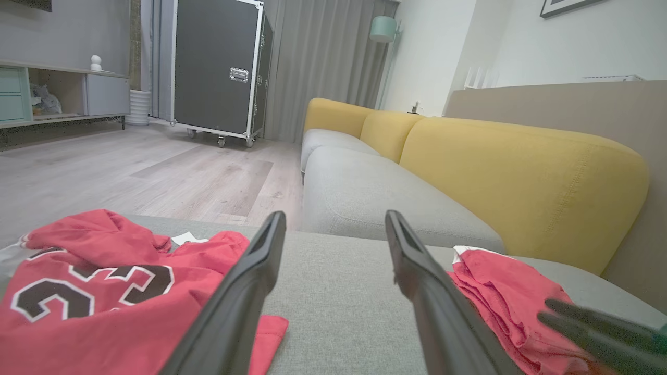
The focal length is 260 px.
Q1. Give me the range from the camera to the point at x=212, y=129. Measure in centimetres. Tell me briefly.
A1. 237 cm or so.

Q2. Give me the range from the camera to the point at x=373, y=112. Measure in centimetres. Tell me briefly.
A2. 260 cm or so.

Q3. Give me the range from the camera to the point at x=332, y=323. Measure in centimetres. Tell me briefly.
A3. 25 cm or so.

Q4. Give me the range from the camera to the point at x=232, y=177. Measure in centimetres. Tell me briefly.
A4. 172 cm or so.

Q5. Give me the range from the camera to the point at x=408, y=17. Measure in centimetres. Tell me briefly.
A5. 275 cm or so.

Q6. Give me the range from the camera to the point at x=511, y=72. Measure in centimetres. Tell me briefly.
A6. 157 cm or so.

Q7. Estimate depth: the point at x=472, y=225. Measure in centimetres. Answer in a sentence.
A7. It's roughly 76 cm from the lens.

Q8. How far does the point at x=373, y=112 sit from the point at x=511, y=72? Measure in centimetres. Tell me briefly.
A8. Approximately 126 cm.

